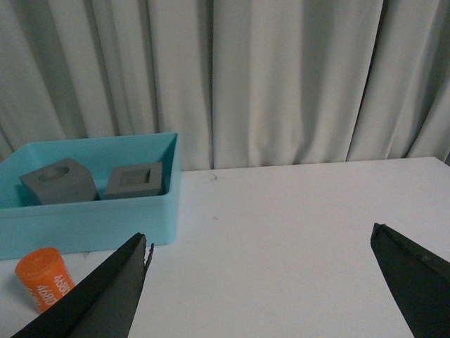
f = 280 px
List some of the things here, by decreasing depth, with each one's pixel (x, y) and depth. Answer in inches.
- gray curtain: [245, 83], 21.5 in
- dark gray foam block: [66, 180], 18.9 in
- dark gray foam block: [138, 180], 18.8 in
- orange pill bottle: [43, 272], 12.5 in

